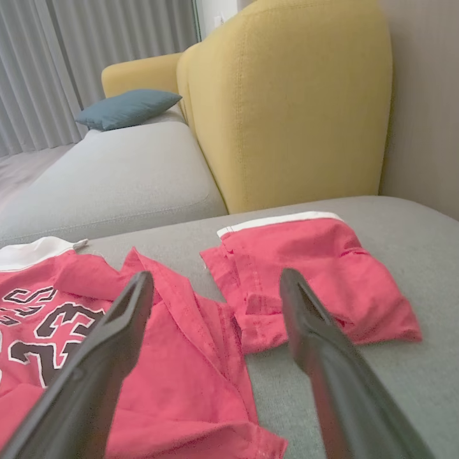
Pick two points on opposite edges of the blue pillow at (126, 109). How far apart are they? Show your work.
Real span: about 54.3 cm
Opposite edges: (82, 124), (175, 94)
Span in the image = sqrt((175 - 82)^2 + (124 - 94)^2) = 98 px
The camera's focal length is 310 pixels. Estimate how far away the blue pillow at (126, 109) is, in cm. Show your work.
Depth = focal length * real span / span in the image = 310 * 54.3 / 98 = 171.8 cm
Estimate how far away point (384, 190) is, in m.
0.65
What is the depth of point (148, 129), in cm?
139.9
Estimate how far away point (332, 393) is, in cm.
6.9
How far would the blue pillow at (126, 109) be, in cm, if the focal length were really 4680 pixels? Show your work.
Depth = focal length * real span / span in the image = 4680 * 54.3 / 98 = 2593.1 cm
